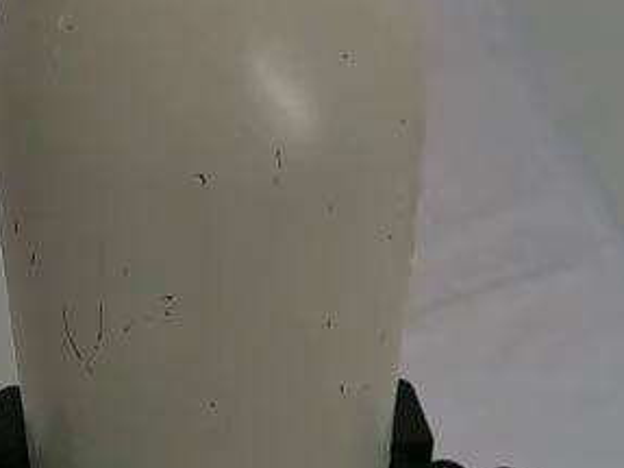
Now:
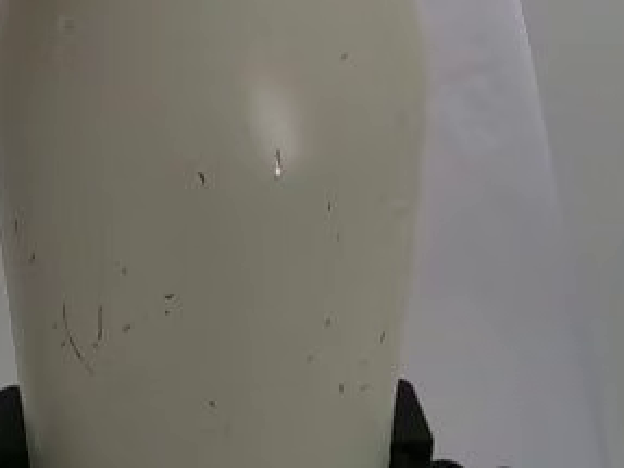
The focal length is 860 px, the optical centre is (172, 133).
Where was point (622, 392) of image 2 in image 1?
[607, 100]
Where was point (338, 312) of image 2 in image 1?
moved
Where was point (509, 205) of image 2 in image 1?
out of view
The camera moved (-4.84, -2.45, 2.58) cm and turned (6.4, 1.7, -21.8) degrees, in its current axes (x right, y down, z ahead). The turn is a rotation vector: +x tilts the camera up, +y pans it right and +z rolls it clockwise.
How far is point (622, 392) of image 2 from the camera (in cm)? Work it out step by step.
Match in image 1: (607, 100)
Lens distortion: small
Without the rotation = (607, 100) rotated by (-6.4, -1.7, 21.8) degrees = (544, 353)
Parallax in x = 544 - 622 = -78 px
Pixels from centre = 544 - 172 = 372 px
Depth = (focal length * move right - pixels from centre * move ahead) / parallax = (860 * (-4.84) - 372 * 2.58) / (-78) = (-4162.4 - 959.76) / (-78) = -5122.16 / (-78) = 65.7 cm
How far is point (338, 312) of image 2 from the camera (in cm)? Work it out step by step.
Match in image 1: it moved, so can't triangulate
Estimated depth ≈ 12.7 cm
